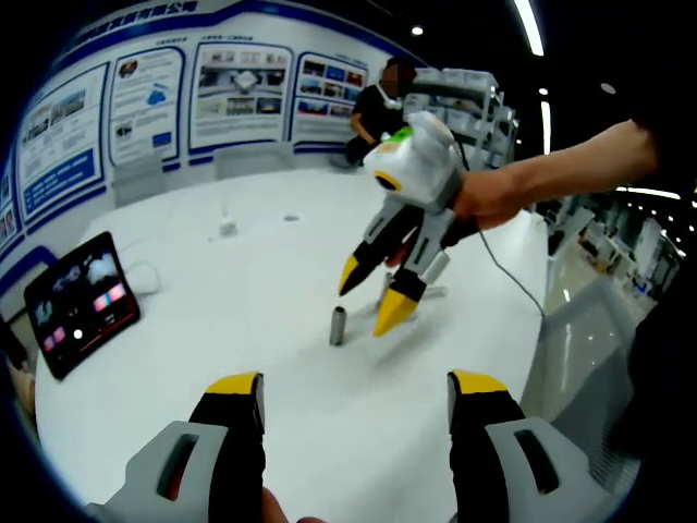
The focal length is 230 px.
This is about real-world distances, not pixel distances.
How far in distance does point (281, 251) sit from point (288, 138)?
2087 mm

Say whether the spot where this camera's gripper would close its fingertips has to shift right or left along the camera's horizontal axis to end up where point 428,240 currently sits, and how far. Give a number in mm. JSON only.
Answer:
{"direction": "right", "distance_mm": 63}

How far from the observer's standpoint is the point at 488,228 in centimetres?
22.2

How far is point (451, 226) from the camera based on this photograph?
7.39 inches

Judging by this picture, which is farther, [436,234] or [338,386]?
[338,386]

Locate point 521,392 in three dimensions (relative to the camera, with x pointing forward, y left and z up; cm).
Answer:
(21.2, -22.5, -16.8)

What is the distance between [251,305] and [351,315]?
14.2cm

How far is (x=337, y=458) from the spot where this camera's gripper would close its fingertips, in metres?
0.120

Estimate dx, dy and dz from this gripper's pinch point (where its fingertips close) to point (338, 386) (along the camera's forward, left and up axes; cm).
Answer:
(10.5, 1.8, -6.7)

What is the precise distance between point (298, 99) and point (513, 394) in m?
2.543

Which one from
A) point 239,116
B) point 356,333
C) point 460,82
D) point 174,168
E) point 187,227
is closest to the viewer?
point 356,333

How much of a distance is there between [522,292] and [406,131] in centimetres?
44.7

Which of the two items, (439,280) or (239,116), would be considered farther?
(239,116)

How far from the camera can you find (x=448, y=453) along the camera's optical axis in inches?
6.21

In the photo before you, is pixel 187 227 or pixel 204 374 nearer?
pixel 204 374

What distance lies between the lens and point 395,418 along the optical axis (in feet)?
0.636

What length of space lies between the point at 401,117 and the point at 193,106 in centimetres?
167.7

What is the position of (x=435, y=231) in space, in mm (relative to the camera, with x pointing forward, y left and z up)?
(192, -72, 31)

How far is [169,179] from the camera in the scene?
1.404 metres

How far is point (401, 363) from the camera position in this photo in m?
0.254

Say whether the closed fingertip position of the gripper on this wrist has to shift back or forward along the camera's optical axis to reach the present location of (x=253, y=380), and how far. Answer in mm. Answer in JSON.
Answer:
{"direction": "back", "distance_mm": 29}

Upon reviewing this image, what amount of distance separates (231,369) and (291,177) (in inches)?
35.98

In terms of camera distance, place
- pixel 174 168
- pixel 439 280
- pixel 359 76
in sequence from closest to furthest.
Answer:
1. pixel 439 280
2. pixel 174 168
3. pixel 359 76

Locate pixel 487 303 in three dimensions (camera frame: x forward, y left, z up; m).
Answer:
(0.369, -0.248, -0.067)

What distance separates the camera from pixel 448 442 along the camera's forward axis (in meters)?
0.168

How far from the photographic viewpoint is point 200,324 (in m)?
0.254

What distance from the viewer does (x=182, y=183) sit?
151.4 cm
